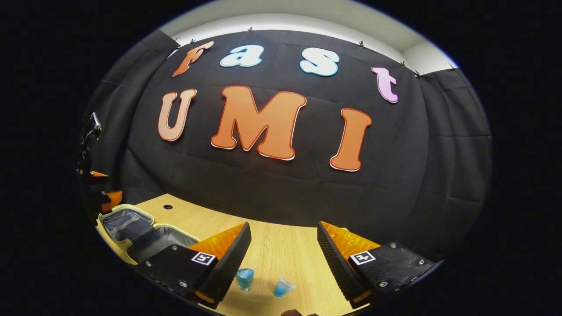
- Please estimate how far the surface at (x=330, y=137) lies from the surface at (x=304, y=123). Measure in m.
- Around 0.123 m, point to point.
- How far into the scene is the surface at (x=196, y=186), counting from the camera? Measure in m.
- Close to 0.587 m.
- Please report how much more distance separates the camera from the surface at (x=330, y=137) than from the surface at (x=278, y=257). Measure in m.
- Roughly 0.141 m farther from the camera.
